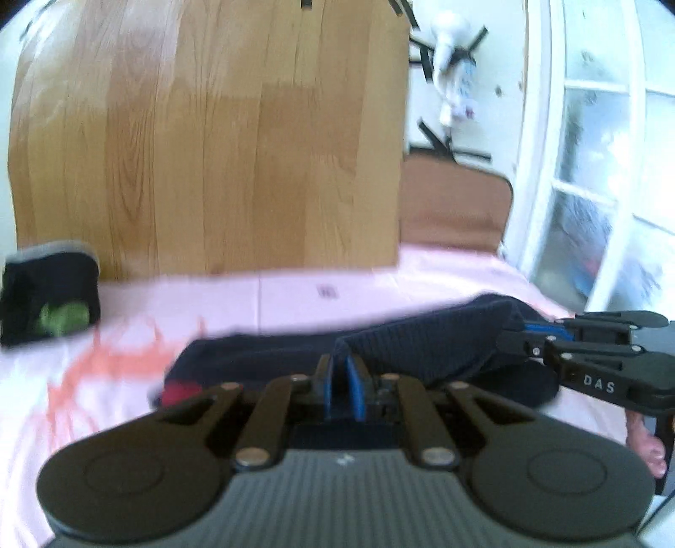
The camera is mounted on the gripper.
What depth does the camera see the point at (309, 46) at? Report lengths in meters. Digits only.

0.409

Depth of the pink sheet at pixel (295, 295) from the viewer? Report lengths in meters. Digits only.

0.485

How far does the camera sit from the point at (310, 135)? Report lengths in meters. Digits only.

0.486

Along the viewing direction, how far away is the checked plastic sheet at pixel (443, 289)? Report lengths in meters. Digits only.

Checked plastic sheet not found.

